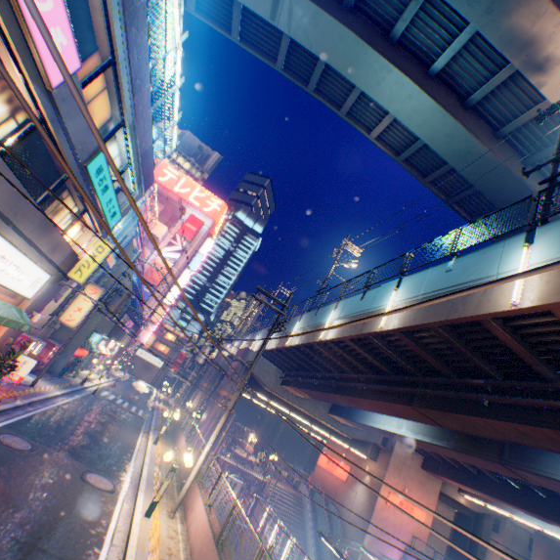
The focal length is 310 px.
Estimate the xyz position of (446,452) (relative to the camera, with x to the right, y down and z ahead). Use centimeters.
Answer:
(975, 1020, 1812)

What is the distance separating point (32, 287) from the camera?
519 inches

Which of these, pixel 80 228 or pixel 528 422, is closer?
pixel 528 422

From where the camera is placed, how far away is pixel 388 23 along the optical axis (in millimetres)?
17201

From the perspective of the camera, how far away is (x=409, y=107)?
18.5 m

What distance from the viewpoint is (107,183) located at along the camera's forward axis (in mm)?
13337

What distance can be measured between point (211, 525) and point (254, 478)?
24687 mm

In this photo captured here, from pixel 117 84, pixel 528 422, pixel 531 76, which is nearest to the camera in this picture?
pixel 528 422

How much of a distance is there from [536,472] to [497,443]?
1.95m

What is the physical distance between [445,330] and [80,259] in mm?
16384

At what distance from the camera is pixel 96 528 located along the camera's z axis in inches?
336

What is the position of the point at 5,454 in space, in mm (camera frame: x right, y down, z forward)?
(-8661, 5538, 9614)

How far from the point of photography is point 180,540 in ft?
32.3

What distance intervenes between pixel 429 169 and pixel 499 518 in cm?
4672

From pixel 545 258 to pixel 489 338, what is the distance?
3.08 meters

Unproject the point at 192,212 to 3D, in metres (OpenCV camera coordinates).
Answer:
(-14.99, -11.33, 53.49)

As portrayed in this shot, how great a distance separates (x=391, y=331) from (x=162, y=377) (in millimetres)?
67042

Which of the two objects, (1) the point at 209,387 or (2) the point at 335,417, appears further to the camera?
(1) the point at 209,387

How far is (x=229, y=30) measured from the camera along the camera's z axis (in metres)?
21.9

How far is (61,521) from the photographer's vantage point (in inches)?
315

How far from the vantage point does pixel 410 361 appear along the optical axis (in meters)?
13.6

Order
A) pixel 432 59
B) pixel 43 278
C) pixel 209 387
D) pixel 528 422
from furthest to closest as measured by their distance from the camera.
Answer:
pixel 209 387 > pixel 432 59 > pixel 43 278 > pixel 528 422

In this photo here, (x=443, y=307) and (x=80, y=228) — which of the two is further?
(x=80, y=228)
